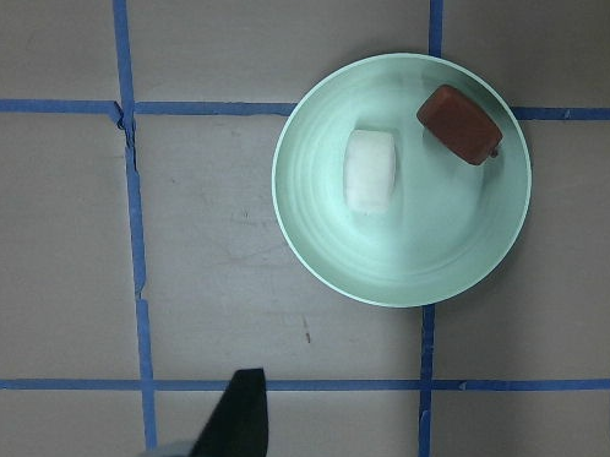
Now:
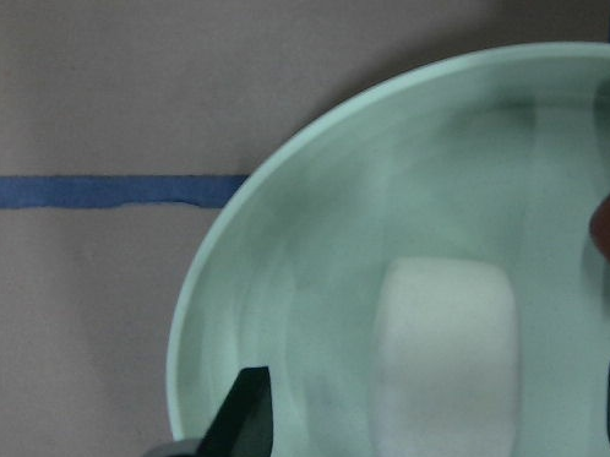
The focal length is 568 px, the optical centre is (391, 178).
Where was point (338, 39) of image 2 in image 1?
[335, 54]
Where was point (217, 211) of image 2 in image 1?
[288, 117]
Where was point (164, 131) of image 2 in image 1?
[271, 86]
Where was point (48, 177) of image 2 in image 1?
[226, 102]
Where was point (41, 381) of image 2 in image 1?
[209, 190]
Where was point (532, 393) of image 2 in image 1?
[408, 194]
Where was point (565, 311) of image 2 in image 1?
[418, 158]
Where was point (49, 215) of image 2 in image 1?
[224, 117]
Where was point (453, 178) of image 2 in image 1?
[375, 103]
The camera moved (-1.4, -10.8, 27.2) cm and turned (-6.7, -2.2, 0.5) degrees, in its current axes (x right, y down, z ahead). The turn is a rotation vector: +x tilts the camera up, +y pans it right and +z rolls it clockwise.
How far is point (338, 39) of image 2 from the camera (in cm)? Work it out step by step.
In image 1: (335, 54)
Lens distortion: small
Without the rotation = (335, 54) rotated by (6.7, 2.2, -0.5) degrees = (354, -17)
Parallax in y = -17 - 39 = -56 px
Pixels from centre = -17 - 178 = -195 px
Depth = (focal length * move down - pixels from centre * move ahead) / parallax = (568 * (-10.8) - (-195) * 27.2) / (-56) = (-6134.4 - (-5304)) / (-56) = -830.4 / (-56) = 14.8 cm
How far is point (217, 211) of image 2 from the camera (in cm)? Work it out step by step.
In image 1: (288, 117)
Lens distortion: small
Without the rotation = (288, 117) rotated by (6.7, 2.2, -0.5) degrees = (308, 50)
Parallax in y = 50 - 211 = -161 px
Pixels from centre = 50 - 178 = -128 px
Depth = (focal length * move down - pixels from centre * move ahead) / parallax = (568 * (-10.8) - (-128) * 27.2) / (-161) = (-6134.4 - (-3481.6)) / (-161) = -2652.8 / (-161) = 16.5 cm
